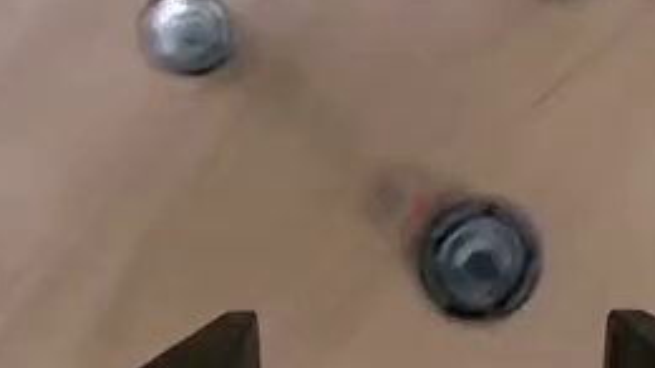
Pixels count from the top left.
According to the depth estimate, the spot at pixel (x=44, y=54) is 12.8 cm from the camera.
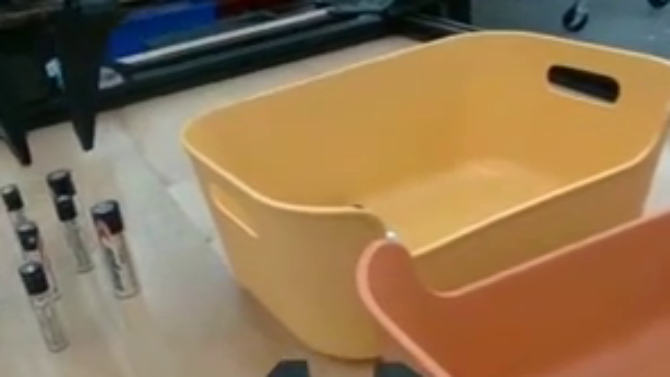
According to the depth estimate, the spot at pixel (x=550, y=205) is 30.3 cm from the camera.
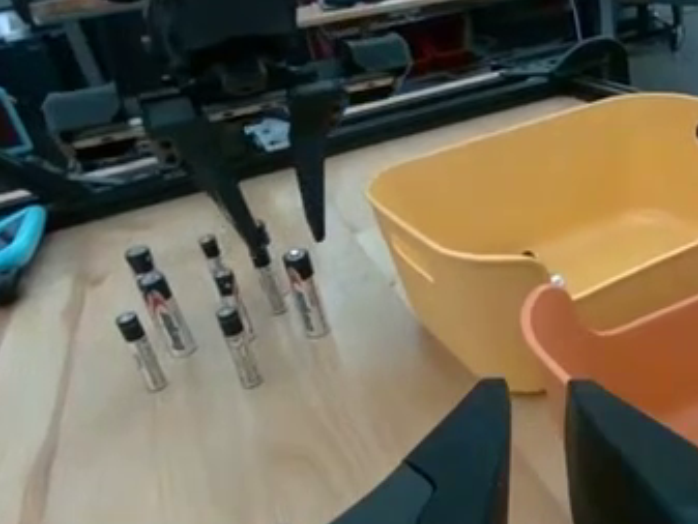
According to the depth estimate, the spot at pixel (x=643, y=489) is 6.5 cm from the camera.
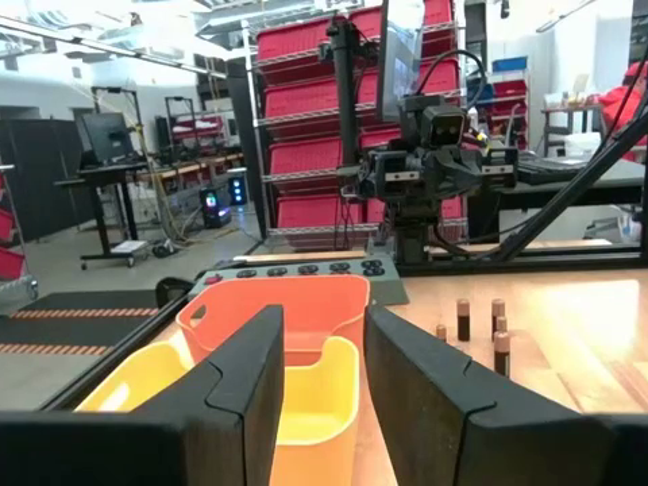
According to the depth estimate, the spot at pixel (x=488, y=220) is 111.9 cm from the camera.
